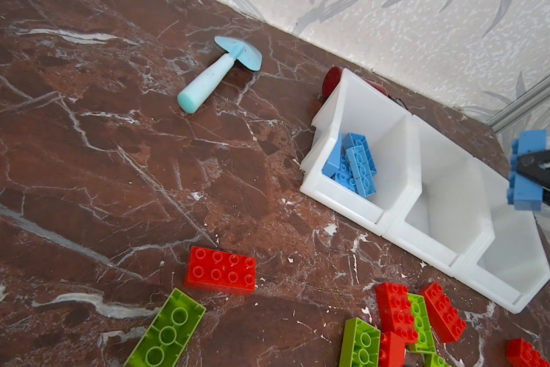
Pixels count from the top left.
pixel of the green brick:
<166, 339>
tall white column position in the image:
Tall white column not visible
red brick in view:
True
